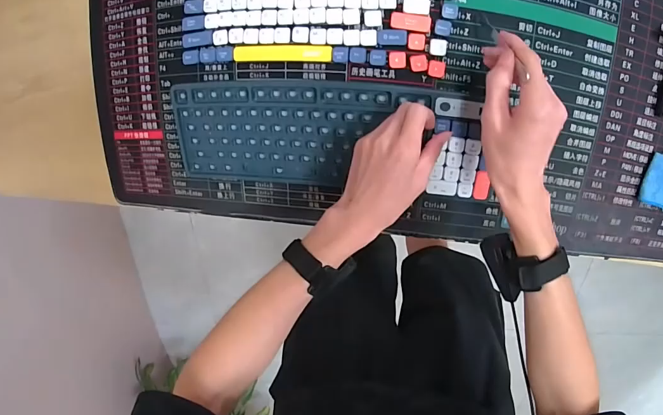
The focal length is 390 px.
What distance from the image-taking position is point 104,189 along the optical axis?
0.563 metres

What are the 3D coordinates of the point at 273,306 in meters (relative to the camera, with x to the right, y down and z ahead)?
(-0.057, 0.094, 0.363)

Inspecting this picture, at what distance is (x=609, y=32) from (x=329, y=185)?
0.389 metres

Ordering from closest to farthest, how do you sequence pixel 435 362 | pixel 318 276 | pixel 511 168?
pixel 511 168 → pixel 318 276 → pixel 435 362

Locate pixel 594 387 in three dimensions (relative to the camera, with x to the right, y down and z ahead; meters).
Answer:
(0.257, 0.175, 0.287)

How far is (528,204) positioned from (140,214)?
1673 mm

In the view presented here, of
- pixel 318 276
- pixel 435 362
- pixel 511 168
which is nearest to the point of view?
pixel 511 168

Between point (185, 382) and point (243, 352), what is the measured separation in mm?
71

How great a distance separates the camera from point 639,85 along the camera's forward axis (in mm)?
337

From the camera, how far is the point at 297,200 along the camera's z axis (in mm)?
509

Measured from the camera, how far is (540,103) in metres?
0.267

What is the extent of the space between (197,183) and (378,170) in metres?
0.282

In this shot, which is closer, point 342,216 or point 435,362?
point 342,216

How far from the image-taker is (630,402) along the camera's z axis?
1.442 m

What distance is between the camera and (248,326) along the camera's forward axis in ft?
1.160

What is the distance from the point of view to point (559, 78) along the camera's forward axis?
0.364m

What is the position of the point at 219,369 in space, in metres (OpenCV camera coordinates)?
(-0.111, 0.151, 0.336)

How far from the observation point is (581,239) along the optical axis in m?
0.446

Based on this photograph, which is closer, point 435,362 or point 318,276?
point 318,276

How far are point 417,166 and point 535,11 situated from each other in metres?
0.222

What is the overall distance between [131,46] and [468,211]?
1.635 feet

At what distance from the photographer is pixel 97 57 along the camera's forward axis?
18.07 inches
